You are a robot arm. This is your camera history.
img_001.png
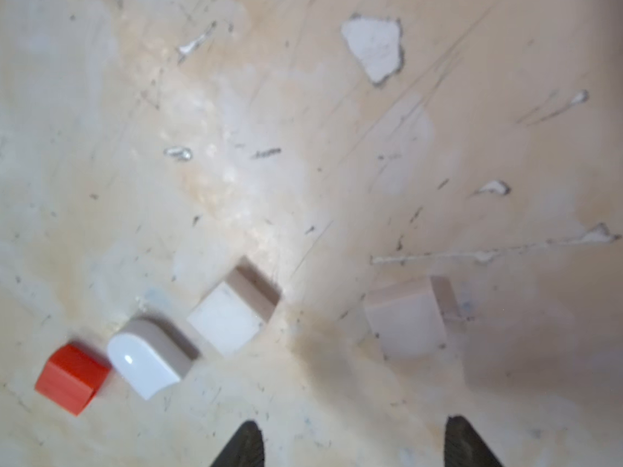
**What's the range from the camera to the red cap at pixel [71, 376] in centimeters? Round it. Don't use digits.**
Twelve centimetres

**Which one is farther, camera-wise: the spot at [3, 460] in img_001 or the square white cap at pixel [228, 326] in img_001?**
The spot at [3, 460] in img_001

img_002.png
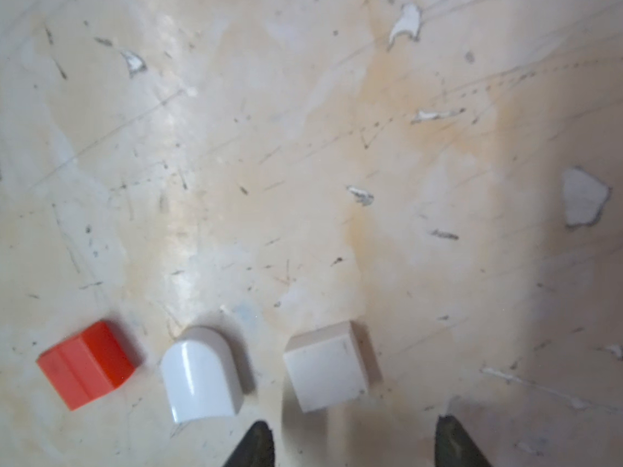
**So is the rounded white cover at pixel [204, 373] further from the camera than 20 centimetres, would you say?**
Nope

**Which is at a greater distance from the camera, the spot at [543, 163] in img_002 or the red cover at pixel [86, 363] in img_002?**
The red cover at pixel [86, 363] in img_002

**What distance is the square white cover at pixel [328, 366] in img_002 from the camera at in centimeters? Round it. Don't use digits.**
Nine centimetres

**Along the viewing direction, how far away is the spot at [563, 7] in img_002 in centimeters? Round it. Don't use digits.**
Seven centimetres

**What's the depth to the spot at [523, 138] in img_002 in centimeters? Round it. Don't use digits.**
Eight centimetres

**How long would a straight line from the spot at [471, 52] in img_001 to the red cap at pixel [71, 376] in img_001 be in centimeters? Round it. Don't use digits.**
Fourteen centimetres

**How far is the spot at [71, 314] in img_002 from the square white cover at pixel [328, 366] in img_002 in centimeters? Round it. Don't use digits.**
Seven centimetres

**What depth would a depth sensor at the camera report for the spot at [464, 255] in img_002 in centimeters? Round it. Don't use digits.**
Nine centimetres

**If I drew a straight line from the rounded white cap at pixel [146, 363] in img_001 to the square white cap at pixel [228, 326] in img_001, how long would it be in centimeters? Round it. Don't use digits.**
Three centimetres

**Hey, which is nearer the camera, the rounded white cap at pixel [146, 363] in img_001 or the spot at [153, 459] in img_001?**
The rounded white cap at pixel [146, 363] in img_001

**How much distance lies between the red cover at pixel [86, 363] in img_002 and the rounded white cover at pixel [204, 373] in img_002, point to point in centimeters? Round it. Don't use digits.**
Three centimetres

